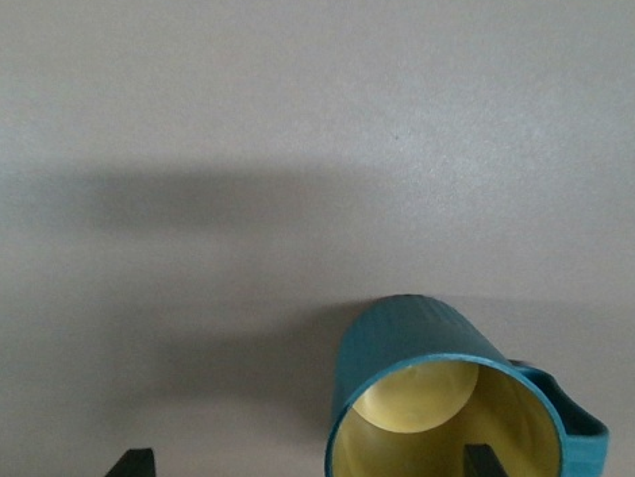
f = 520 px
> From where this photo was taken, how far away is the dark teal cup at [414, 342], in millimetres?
185 millimetres, roughly.
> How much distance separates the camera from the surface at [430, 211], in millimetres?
Around 254 millimetres.
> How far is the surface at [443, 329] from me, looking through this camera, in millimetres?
It's roughly 201 millimetres from the lens.
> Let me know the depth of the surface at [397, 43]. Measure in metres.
Around 0.244 metres.
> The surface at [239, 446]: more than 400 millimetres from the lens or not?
no
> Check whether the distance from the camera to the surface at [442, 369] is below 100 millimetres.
no
